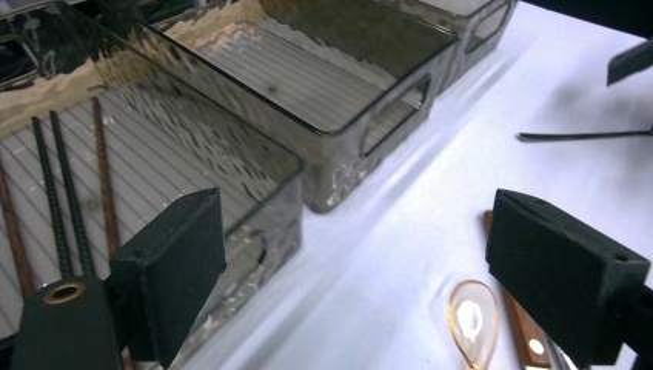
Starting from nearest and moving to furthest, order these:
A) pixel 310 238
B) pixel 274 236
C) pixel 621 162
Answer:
pixel 274 236 < pixel 310 238 < pixel 621 162

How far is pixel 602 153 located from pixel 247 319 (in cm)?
32.0

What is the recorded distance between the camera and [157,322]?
66 mm

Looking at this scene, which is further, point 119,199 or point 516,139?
point 516,139

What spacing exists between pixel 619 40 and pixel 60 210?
23.70 inches

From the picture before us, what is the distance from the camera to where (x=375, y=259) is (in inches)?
8.49

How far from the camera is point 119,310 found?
0.197ft

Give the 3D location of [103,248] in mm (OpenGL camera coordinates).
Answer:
(-139, -40, -208)

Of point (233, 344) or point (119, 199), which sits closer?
point (233, 344)

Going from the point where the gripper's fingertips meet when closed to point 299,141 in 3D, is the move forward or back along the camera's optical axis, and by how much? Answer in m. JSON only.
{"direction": "forward", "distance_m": 0.072}

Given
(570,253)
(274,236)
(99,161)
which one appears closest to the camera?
(570,253)

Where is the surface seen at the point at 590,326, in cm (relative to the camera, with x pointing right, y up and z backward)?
(5.2, -2.8, -6.5)

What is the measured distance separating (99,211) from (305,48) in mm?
251

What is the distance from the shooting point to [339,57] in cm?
34.2

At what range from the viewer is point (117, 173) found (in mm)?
244

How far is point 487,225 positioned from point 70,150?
316 millimetres

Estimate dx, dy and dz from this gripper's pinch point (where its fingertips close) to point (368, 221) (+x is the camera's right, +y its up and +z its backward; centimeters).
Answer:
(2.0, -1.8, -12.0)

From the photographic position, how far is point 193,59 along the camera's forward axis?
8.41 inches

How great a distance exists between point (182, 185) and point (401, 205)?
15.9 centimetres

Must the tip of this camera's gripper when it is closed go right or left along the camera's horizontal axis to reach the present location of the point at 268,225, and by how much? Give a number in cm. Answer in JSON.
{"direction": "left", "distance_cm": 3.7}

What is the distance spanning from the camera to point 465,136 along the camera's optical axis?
292 millimetres

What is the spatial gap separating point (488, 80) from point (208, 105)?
290 millimetres

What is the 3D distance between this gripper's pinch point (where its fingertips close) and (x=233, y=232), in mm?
55

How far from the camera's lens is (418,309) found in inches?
7.77

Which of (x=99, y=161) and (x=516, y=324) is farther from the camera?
(x=99, y=161)

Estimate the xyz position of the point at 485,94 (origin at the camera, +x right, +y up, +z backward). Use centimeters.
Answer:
(15.9, 9.0, -33.1)

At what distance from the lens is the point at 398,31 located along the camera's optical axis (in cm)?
28.8
